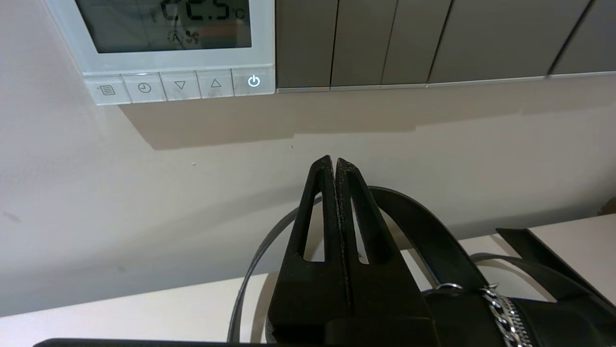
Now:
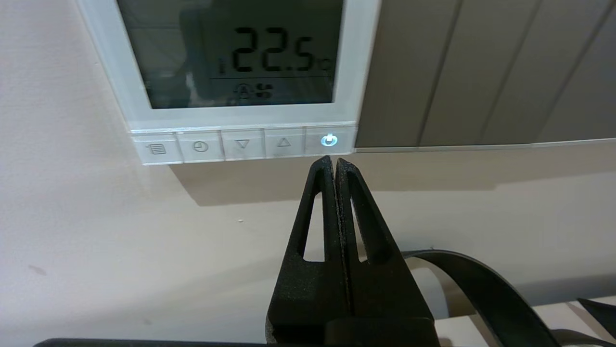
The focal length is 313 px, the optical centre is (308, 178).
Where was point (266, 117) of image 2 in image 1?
[197, 60]
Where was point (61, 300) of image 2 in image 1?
[37, 248]
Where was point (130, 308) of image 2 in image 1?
[103, 254]
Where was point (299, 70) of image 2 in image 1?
[219, 19]
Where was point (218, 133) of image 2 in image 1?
[158, 75]
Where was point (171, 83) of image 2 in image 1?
[112, 30]
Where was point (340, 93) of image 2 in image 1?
[255, 37]
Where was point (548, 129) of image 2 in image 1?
[438, 70]
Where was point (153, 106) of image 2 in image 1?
[99, 50]
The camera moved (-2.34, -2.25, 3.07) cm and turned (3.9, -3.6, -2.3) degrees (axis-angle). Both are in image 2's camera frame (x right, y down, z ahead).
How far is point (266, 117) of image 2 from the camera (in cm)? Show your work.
In image 1: (197, 60)
Lens distortion: small
Without the rotation = (197, 60) rotated by (-3.9, 3.6, 2.3) degrees = (225, 82)
Parallax in x = 225 - 266 = -41 px
Pixels from centre = 225 - 308 = -83 px
Depth = (focal length * move right - pixels from centre * move ahead) / parallax = (313 * (-2.34) - (-83) * 3.07) / (-41) = (-732.42 - (-254.81)) / (-41) = -477.61 / (-41) = 11.6 cm
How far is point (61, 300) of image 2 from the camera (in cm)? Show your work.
In image 1: (37, 248)
Lens distortion: small
Without the rotation = (37, 248) rotated by (-3.9, 3.6, 2.3) degrees = (63, 256)
Parallax in y = 256 - 300 = -44 px
Pixels from centre = 256 - 178 = 78 px
Depth = (focal length * move down - pixels from centre * move ahead) / parallax = (313 * (-2.25) - 78 * 3.07) / (-44) = (-704.25 - 239.46) / (-44) = -943.71 / (-44) = 21.4 cm
